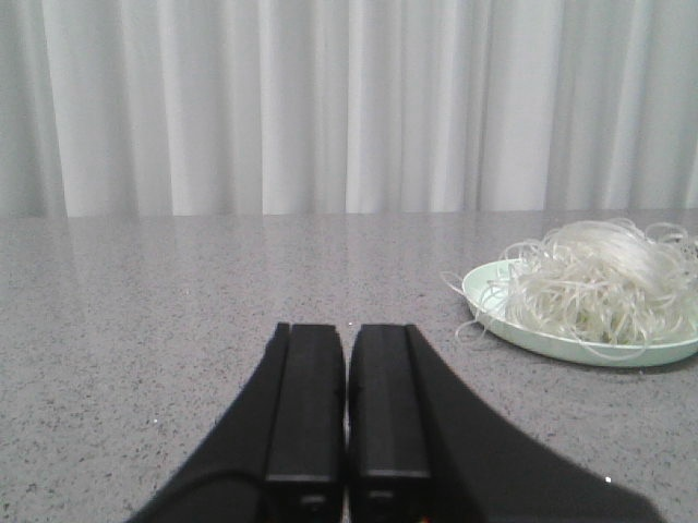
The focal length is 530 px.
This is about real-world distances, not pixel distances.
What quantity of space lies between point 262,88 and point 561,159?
462mm

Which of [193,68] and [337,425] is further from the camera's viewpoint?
[193,68]

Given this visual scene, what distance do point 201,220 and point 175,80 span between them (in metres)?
0.198

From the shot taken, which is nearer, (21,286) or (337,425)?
(337,425)

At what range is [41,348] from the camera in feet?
1.272

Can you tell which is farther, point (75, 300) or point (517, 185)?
point (517, 185)

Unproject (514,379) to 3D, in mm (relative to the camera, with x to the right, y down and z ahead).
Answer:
(105, 91, 342)

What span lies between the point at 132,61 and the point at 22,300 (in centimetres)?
41.3

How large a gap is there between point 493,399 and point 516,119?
0.568 meters

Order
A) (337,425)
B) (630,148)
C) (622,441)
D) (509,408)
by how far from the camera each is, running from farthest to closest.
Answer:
(630,148) → (509,408) → (622,441) → (337,425)

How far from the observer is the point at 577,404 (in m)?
0.314

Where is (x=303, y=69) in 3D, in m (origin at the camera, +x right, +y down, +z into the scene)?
(-0.066, -0.241, 0.766)

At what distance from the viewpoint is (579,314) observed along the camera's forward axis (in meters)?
0.366

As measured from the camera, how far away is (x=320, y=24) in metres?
0.752

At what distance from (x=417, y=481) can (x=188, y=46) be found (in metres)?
0.767

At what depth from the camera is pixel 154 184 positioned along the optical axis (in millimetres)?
803

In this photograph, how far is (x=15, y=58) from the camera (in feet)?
2.489

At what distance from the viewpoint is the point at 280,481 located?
0.070 metres

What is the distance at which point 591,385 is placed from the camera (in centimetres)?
33.6

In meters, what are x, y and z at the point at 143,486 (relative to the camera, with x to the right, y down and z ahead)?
(-0.096, 0.116, 0.251)

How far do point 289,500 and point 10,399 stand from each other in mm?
323

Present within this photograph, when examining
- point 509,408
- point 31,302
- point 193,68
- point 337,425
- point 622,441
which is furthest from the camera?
point 193,68

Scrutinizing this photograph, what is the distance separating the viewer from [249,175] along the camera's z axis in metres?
0.805
